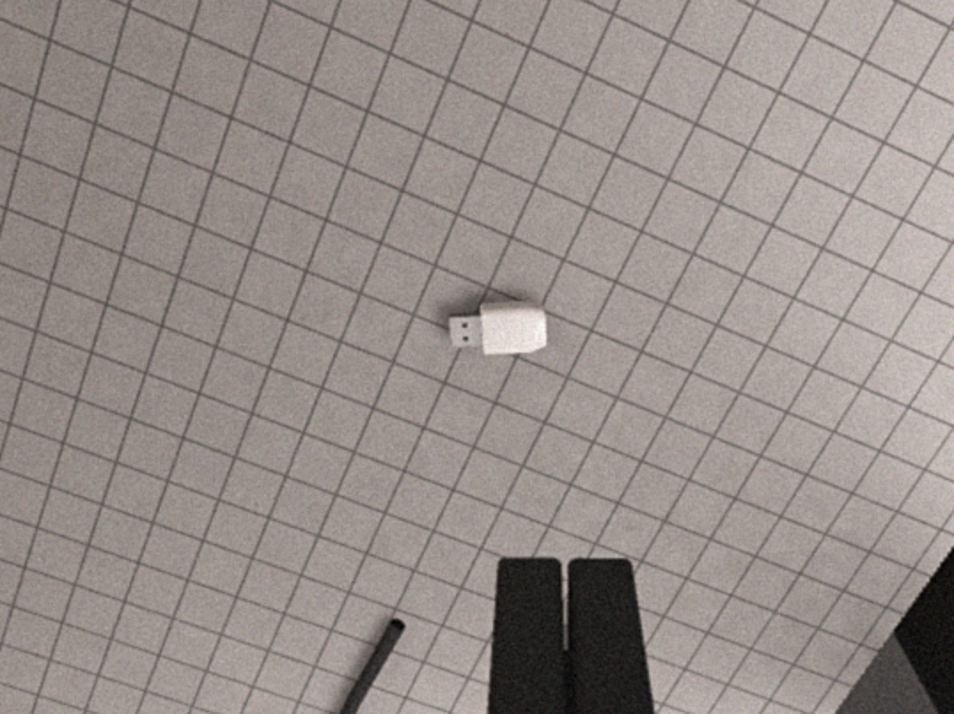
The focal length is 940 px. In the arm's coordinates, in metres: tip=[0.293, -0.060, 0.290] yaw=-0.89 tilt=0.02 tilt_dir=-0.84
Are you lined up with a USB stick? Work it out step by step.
USB stick: pixel (500, 328)
Spot straight below the gripper: (533, 196)
Offset right in the picture ≈ -0.012 m
Offset up in the picture ≈ -0.047 m
Picture right, in the arm's axes = (cos(yaw), sin(yaw)) = (cos(-0.89), sin(-0.89)) = (0.629, -0.777)
Picture up, in the arm's axes = (-sin(yaw), cos(yaw)) = (0.777, 0.629)
Move = offset right * picture right + offset up * picture up = -0.012 * (0.629, -0.777) + (-0.047) * (0.777, 0.629) = (-0.044, -0.020) m
New position = tip + move = (0.293, -0.060) + (-0.044, -0.020) = (0.249, -0.080) m
Distance to move = sqrt((-0.044)^2 + (-0.020)^2) = 0.048 m
Lined up (within 0.02 m)? 0.048 >= 0.02, so no
